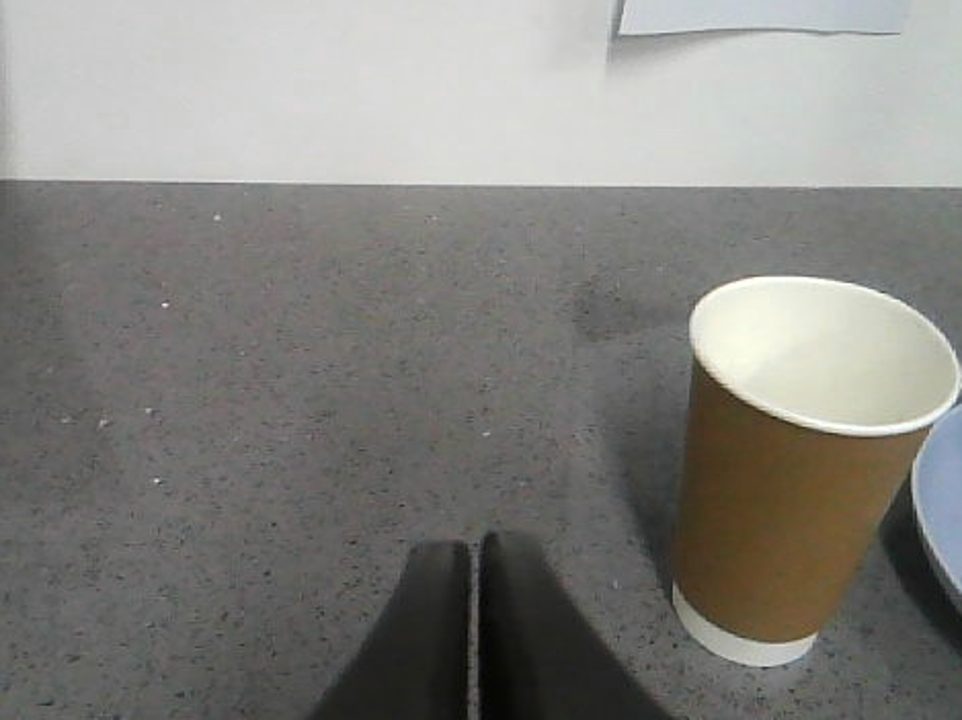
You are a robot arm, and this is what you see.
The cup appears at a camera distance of 380 mm.
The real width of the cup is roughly 72 mm.
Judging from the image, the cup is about 142 mm long.
